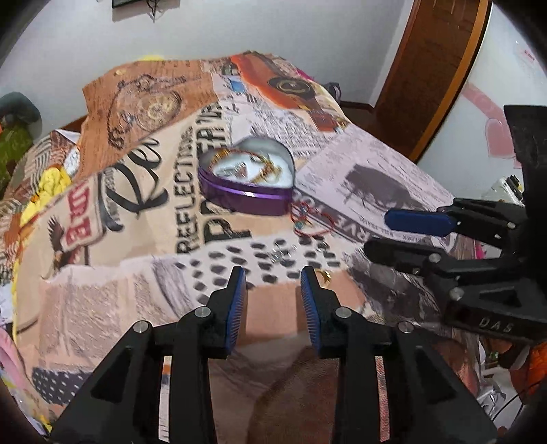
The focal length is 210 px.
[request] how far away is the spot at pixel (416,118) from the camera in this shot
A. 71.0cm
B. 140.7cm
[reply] B
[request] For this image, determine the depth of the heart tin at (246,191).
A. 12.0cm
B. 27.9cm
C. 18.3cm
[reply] C
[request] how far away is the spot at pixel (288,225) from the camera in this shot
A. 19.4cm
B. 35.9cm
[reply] A
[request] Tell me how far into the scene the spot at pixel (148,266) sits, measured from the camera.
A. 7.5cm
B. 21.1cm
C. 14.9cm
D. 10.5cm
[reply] C
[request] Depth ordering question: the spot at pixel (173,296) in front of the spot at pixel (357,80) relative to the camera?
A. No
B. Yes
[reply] B
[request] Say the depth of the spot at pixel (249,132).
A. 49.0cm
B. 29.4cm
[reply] B
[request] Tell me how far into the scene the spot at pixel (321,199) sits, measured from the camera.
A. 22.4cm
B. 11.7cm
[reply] A
